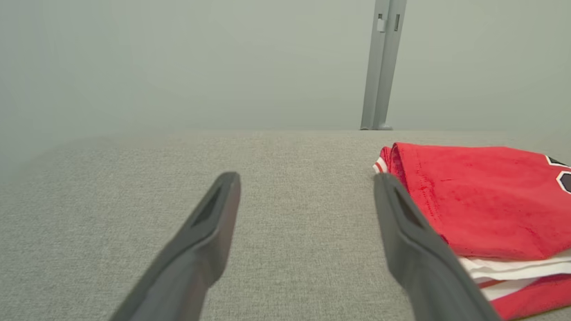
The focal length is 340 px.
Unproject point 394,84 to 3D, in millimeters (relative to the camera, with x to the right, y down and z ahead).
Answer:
(268, -187, 812)

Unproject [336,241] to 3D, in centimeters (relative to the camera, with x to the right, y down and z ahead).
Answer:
(4.5, 7.0, 28.8)

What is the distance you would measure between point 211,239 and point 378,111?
0.813m

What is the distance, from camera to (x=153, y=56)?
0.748 metres

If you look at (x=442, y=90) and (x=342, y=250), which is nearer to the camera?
(x=342, y=250)

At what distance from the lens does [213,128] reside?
835 millimetres

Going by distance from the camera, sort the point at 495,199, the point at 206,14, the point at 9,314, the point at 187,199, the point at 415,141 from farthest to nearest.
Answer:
the point at 206,14, the point at 415,141, the point at 187,199, the point at 495,199, the point at 9,314

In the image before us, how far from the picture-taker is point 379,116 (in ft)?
2.777

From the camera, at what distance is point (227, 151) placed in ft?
1.420

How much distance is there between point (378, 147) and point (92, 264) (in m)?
0.344

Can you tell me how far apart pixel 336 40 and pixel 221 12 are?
25.6 cm

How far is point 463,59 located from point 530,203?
634 millimetres

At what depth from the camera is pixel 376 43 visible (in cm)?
75.9

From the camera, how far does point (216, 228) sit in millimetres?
82

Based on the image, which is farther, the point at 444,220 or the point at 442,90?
the point at 442,90

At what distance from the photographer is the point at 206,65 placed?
30.04 inches

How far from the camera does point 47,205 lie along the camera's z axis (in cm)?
34.8

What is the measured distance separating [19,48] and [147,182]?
61.0 centimetres

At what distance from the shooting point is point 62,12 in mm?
696

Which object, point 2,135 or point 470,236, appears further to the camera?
point 2,135

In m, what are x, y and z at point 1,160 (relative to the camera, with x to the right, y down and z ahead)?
(-0.719, 0.001, 0.852)

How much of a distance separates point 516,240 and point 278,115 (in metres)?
0.634

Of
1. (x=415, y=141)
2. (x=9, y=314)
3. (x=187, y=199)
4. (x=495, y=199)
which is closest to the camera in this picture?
(x=9, y=314)
